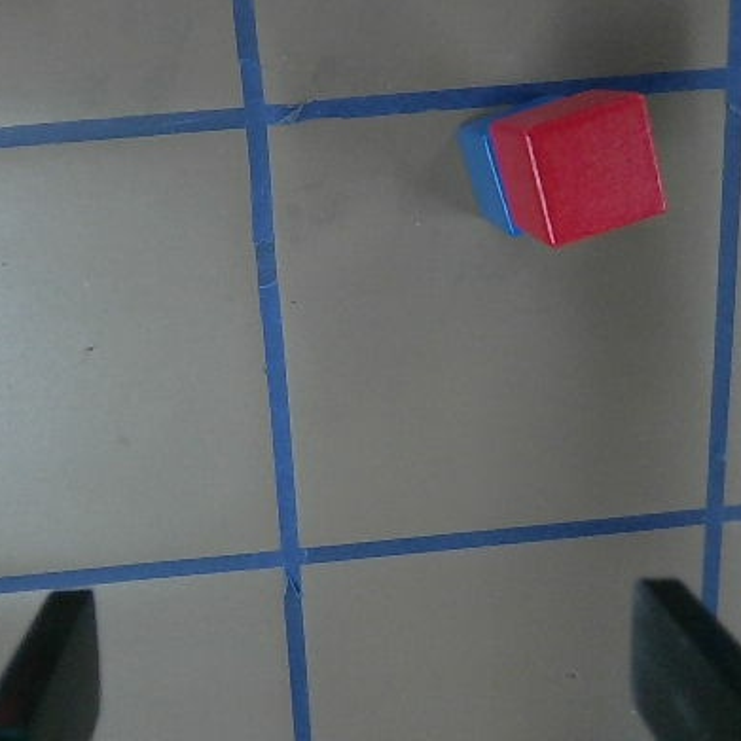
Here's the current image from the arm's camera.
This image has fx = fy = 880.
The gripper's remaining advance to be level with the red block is nineteen centimetres.
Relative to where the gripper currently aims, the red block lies ten centimetres right and nine centimetres up.
